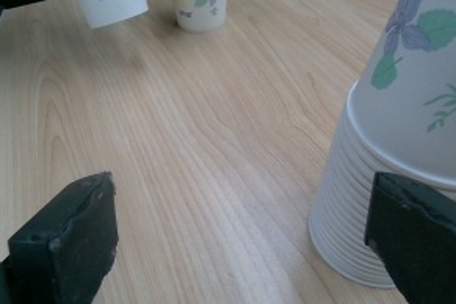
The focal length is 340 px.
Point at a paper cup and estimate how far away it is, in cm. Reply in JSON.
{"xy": [110, 3], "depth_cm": 27.8}
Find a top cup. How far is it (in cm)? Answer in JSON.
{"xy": [448, 97], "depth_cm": 10.1}
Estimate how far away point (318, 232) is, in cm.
19.4
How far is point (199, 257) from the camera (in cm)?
20.5
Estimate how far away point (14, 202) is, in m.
0.238
